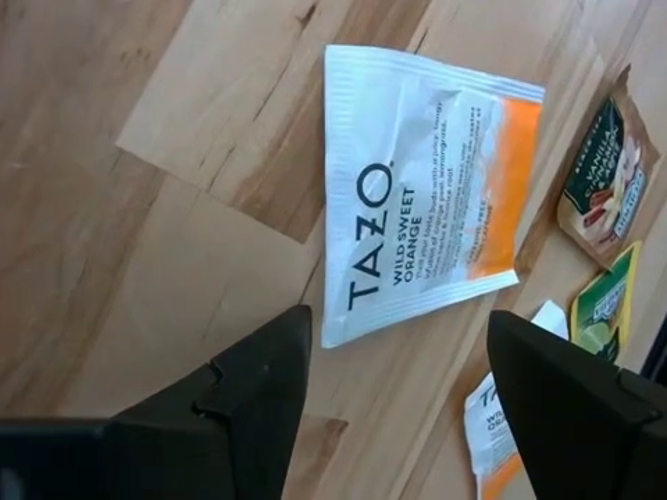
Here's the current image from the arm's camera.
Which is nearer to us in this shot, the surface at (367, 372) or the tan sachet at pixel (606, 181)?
the surface at (367, 372)

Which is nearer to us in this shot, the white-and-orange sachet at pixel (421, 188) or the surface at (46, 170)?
the surface at (46, 170)

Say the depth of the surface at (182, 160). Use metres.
0.082 m

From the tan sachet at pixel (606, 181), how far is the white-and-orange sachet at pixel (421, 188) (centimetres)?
11.2 cm

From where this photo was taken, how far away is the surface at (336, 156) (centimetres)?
9.7 cm

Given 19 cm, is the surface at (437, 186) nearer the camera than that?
yep

